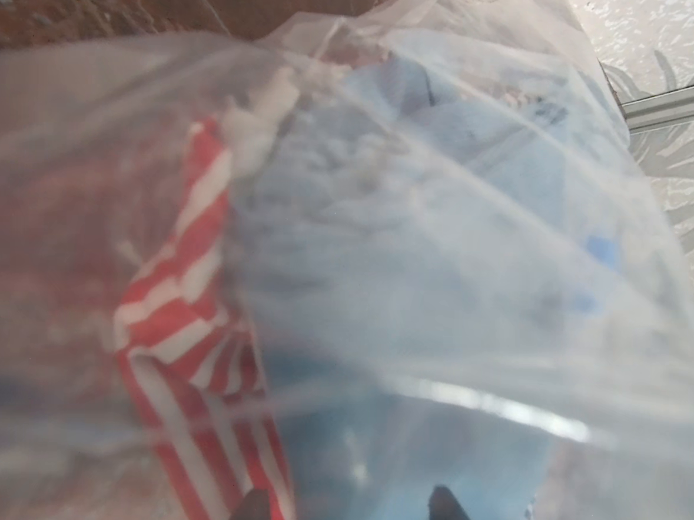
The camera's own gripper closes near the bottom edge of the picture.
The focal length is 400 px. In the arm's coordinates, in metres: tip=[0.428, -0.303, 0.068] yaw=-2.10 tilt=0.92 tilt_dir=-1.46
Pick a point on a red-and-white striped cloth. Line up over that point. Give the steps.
Red-and-white striped cloth: at (186, 346)
Spot straight below the gripper: (245, 457)
Error right in the image: about -0.018 m
Error up in the image: about 0.035 m
Image right, in the arm's axes = (cos(yaw), sin(yaw)) = (cos(-2.10), sin(-2.10)) = (-0.505, -0.863)
Image up, in the arm's axes = (-sin(yaw), cos(yaw)) = (0.863, -0.505)
Move = error right * image right + error up * image up = -0.018 * (-0.505, -0.863) + 0.035 * (0.863, -0.505) = (0.039, -0.002) m
Goal = tip + move = (0.428, -0.303) + (0.039, -0.002) = (0.467, -0.305) m
Length of the move = sqrt(0.039^2 + (-0.002)^2) = 0.039 m
Lined up before moving (within 0.02 m)? 0.039 >= 0.02, so no
